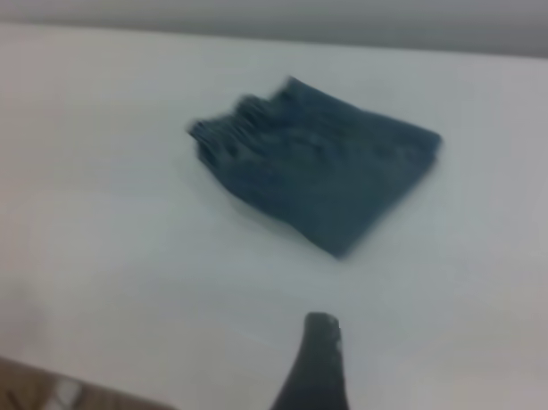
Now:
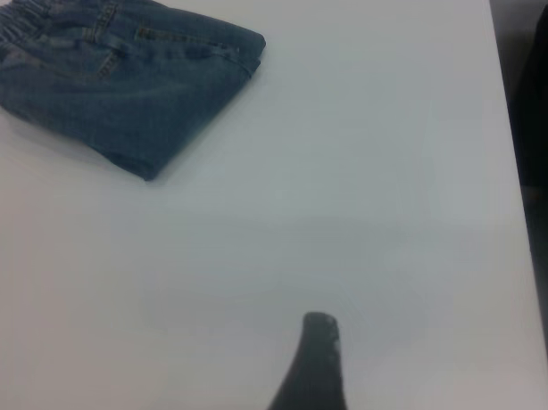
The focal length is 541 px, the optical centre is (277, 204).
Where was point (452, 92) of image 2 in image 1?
out of view
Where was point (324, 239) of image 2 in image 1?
[494, 327]
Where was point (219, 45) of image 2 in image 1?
[400, 144]
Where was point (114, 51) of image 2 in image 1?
[315, 147]
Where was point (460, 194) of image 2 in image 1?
out of view
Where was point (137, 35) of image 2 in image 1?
[334, 134]
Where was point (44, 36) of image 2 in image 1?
[262, 134]
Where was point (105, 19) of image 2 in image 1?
[309, 119]
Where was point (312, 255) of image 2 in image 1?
[482, 341]
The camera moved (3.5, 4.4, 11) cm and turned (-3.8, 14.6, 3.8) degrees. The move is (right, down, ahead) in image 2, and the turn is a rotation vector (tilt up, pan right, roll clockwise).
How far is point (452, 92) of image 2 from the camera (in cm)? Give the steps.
Same point in image 1: out of view, so can't triangulate
Estimated depth: about 57.4 cm
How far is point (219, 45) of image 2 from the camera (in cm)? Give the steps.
Same point in image 1: (400, 144)
Lens distortion: small
With the camera's turn undone = (400, 144) rotated by (3.8, -14.6, -3.8) degrees = (255, 106)
Shift in y = 106 - 45 = 61 px
Pixels from centre = 106 - 204 = -98 px
Depth = (focal length * move down - pixels from centre * move ahead) / shift = (541 * 4.4 - (-98) * 11) / 61 = (2380.4 - (-1078)) / 61 = 3458.4 / 61 = 56.7 cm
